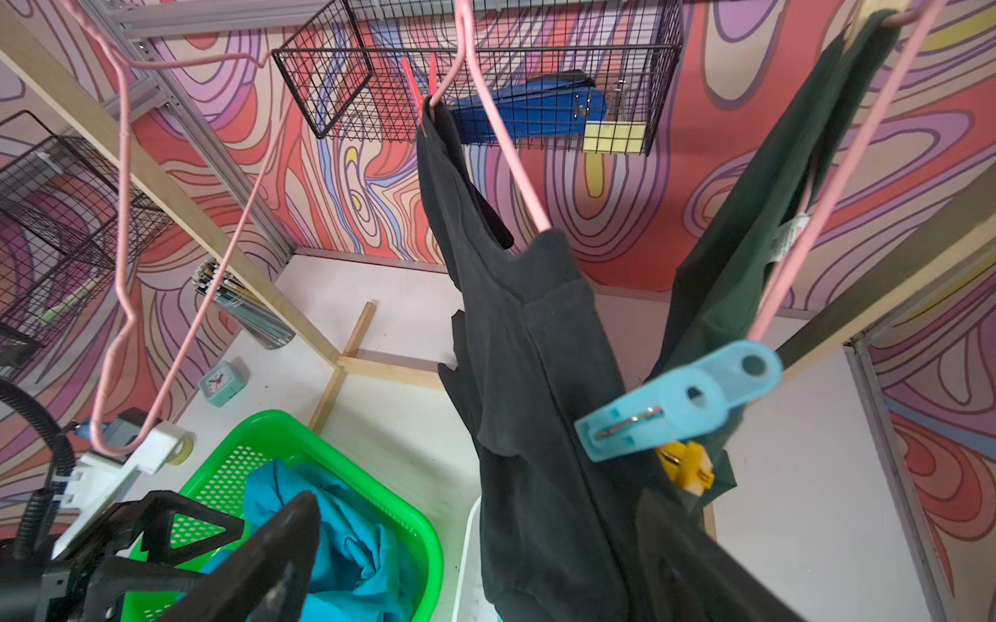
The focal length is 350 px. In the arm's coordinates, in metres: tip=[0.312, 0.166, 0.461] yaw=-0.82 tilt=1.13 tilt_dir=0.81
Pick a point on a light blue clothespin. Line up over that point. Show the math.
Light blue clothespin: pixel (682, 400)
Spot straight below the gripper: (529, 585)
Offset right in the picture ≈ 0.047 m
Offset up in the picture ≈ 0.018 m
Picture right, in the arm's axes = (cos(yaw), sin(yaw)) = (cos(-0.82), sin(-0.82)) = (0.682, -0.731)
Picture up, in the arm's axes = (-sin(yaw), cos(yaw)) = (0.731, 0.682)
Move = offset right · picture right + offset up · picture up = 0.047 · (0.682, -0.731) + 0.018 · (0.731, 0.682) = (0.045, -0.022) m
New position = tip + move = (0.312, 0.166) + (0.045, -0.022) = (0.357, 0.144) m
Distance to move = √(0.045² + (-0.022)²) = 0.050 m
Lined up already (within 0.02 m)? 0.050 ≥ 0.02, so no
